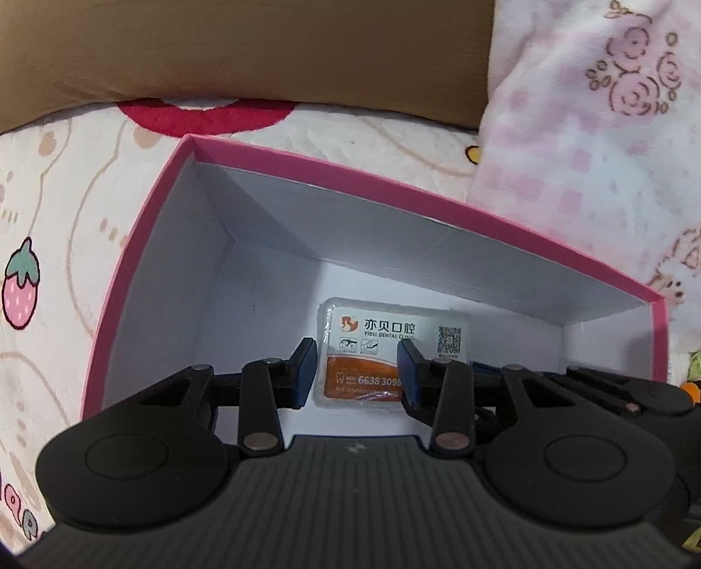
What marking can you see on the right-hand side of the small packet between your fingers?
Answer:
There is a square black-and-white QR code printed on it.
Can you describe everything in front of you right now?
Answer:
My black gripper is reaching into an open box with a pink rim and a pale interior, where a small flat white-and-orange packet lies. The box sits on light printed fabric, with a brown cushion-like item behind it and a pink-and-white patterned cloth at the upper right.
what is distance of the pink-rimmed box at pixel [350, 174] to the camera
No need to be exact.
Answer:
5 inches
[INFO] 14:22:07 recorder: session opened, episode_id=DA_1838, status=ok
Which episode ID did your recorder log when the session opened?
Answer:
DA_1838
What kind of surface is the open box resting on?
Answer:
It is resting on a pale, soft fabric printed with cartoon-like designs, which looks like bedding.
